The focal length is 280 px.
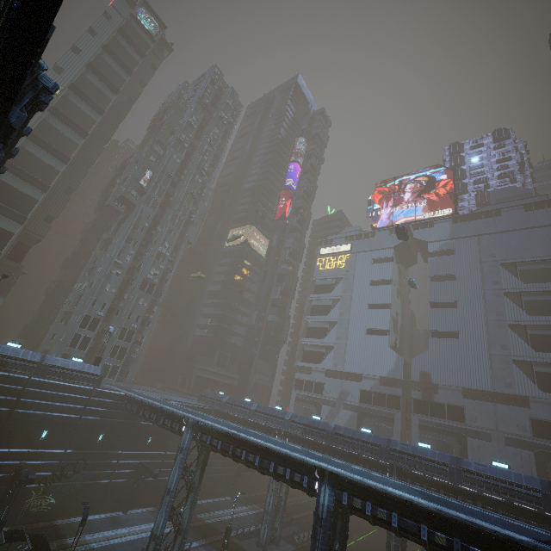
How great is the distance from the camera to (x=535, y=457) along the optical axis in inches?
1527

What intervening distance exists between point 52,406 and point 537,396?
62840 mm

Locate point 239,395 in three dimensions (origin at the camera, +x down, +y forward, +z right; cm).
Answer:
(2771, 6356, -824)

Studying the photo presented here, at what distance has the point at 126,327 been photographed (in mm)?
47031

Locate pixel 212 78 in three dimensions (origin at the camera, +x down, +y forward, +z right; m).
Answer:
(-48.56, 68.00, -15.62)

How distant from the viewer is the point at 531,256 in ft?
163

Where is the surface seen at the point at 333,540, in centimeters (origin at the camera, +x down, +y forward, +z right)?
(1653, 1720, 363)

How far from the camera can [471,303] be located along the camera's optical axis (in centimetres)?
5184

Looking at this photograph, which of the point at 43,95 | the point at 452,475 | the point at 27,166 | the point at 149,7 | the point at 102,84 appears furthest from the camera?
the point at 149,7

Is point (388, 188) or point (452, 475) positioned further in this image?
point (388, 188)

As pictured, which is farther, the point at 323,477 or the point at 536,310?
the point at 536,310

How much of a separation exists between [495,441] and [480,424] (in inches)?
98.7

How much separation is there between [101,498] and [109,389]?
11.4 metres

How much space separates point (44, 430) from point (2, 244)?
26.7 metres

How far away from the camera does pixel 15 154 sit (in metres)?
15.2

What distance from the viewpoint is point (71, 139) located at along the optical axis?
4547 centimetres

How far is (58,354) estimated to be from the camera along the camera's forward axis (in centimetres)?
4025

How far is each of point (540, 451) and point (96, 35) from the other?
101 metres

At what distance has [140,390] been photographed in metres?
41.0

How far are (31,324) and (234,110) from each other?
68.5 metres

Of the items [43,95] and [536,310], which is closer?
[43,95]

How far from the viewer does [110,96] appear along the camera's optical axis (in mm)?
51000

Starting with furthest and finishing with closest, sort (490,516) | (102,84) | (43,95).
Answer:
(102,84), (490,516), (43,95)
